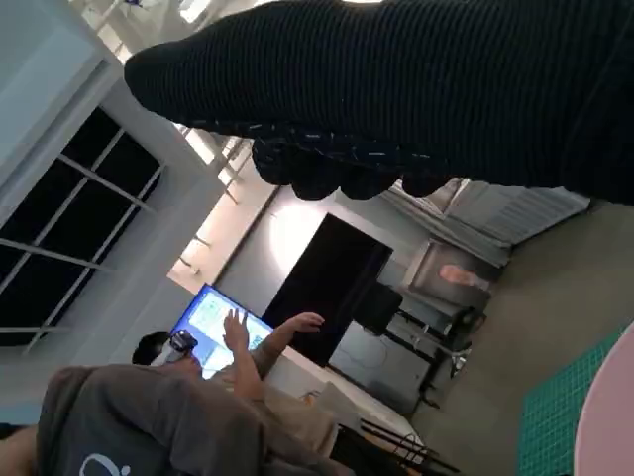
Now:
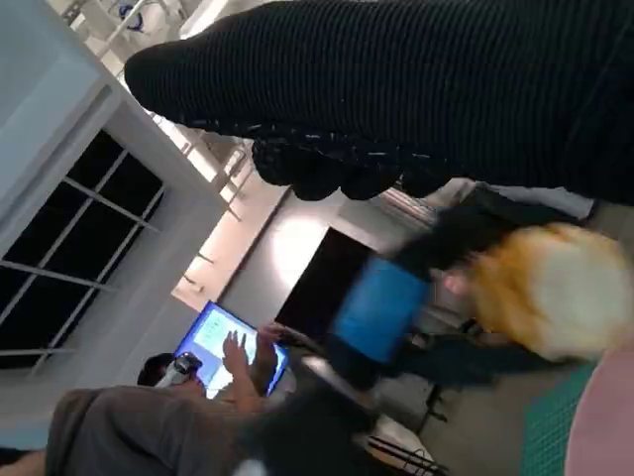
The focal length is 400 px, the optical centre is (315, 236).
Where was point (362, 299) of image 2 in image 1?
moved
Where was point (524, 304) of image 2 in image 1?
moved
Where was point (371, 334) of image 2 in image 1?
moved
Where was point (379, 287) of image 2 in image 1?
moved
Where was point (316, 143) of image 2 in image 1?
on the gripper
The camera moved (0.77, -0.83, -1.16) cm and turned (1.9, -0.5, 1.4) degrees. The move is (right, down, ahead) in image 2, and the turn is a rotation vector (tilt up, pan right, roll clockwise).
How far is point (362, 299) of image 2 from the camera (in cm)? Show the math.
In image 1: it moved, so can't triangulate
Estimated depth: about 19.3 cm
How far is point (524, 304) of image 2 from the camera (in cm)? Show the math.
In image 1: it moved, so can't triangulate
Estimated depth: about 14.6 cm
